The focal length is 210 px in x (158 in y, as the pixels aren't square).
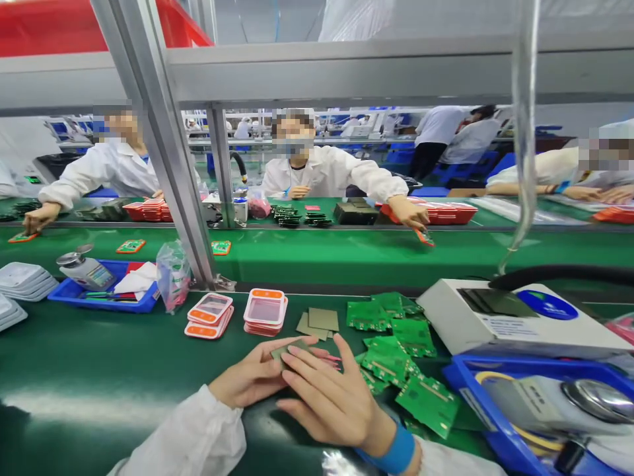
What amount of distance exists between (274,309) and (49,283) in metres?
0.520

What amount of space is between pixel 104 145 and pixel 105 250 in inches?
25.06

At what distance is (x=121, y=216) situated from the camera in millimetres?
675

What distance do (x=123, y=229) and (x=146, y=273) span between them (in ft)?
1.883

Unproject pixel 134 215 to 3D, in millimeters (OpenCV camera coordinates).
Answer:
(-711, -118, 671)

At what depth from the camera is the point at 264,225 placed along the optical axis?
763 millimetres

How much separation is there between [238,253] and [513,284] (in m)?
0.776

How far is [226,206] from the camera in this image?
636 millimetres

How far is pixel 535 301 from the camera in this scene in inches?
17.77

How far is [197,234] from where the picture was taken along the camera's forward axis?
0.310 m

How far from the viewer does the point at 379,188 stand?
2.714 feet

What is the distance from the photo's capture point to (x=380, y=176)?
2.908 feet

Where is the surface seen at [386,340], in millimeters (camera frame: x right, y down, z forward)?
(110, 235, 417)

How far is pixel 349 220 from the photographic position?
2.793ft

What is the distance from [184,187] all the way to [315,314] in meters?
0.386

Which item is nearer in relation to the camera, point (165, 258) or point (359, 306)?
point (165, 258)

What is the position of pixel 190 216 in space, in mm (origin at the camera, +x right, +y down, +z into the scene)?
(-190, -45, 283)

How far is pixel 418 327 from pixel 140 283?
0.551 meters

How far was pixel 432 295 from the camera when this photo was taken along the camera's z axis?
0.481m
